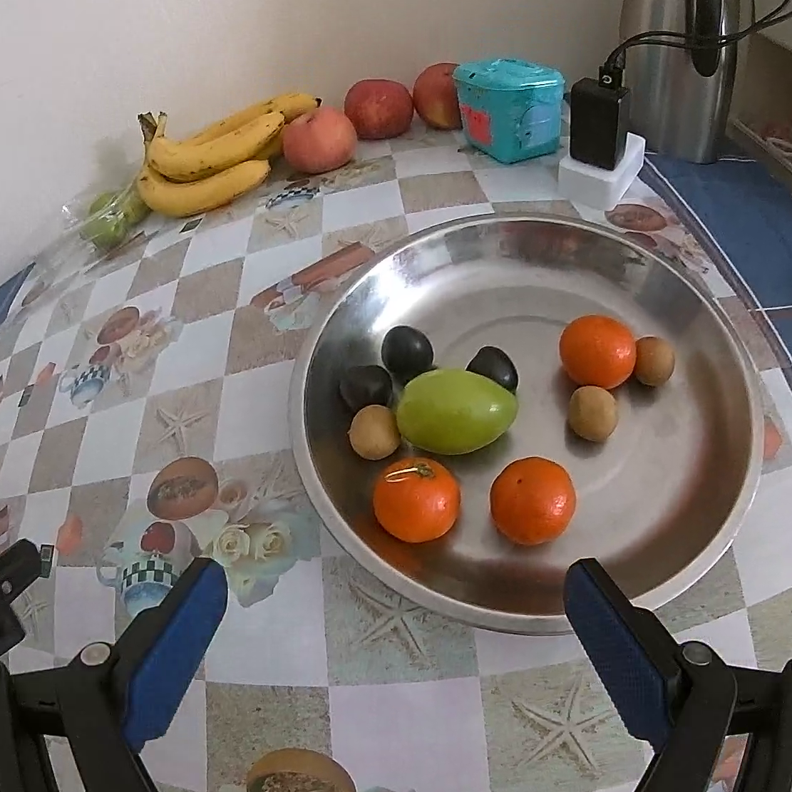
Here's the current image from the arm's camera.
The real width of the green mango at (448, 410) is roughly 51 mm.
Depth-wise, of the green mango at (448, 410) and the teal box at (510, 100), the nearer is the green mango.
